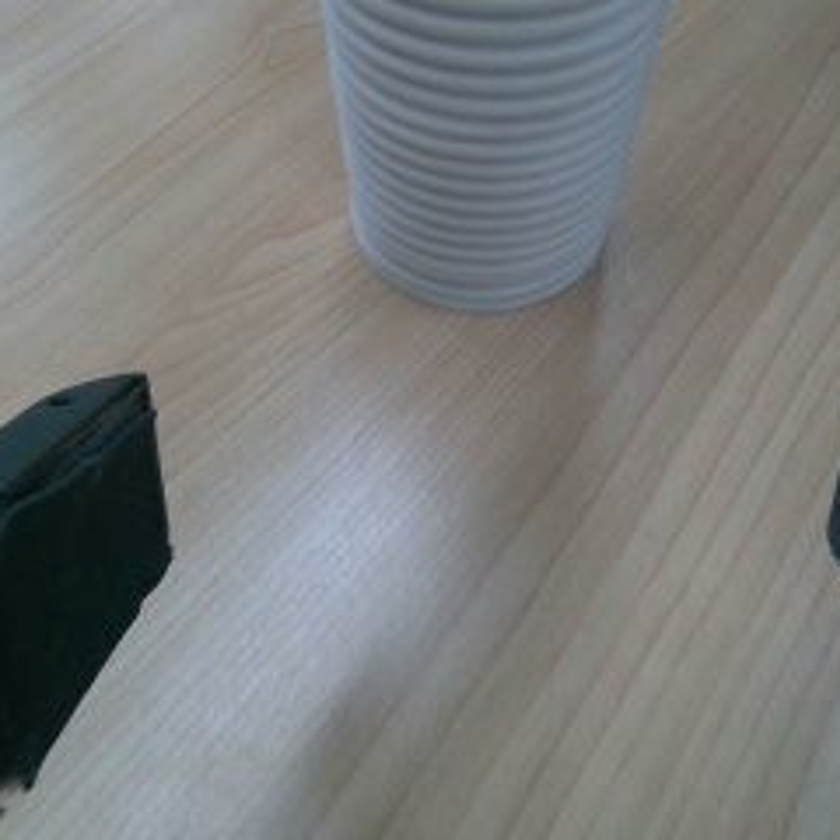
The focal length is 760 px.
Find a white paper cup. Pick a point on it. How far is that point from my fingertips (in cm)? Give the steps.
Where the fingertips would meet: at (519, 433), depth: about 11.2 cm
White paper cup: at (491, 89), depth: about 14.3 cm
Ahead = object depth - fingertip depth = 14.3 - 11.2 = 3.1 cm
Right of the fingertips: about -0.2 cm
Down from the fingertips: about -6.4 cm
Distance = sqrt(ahead^2 + right^2 + down^2) = sqrt(3.1^2 + (-0.2)^2 + (-6.4)^2) = 7.1 cm
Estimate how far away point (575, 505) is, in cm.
17.5
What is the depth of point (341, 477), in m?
0.178
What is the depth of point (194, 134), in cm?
23.2
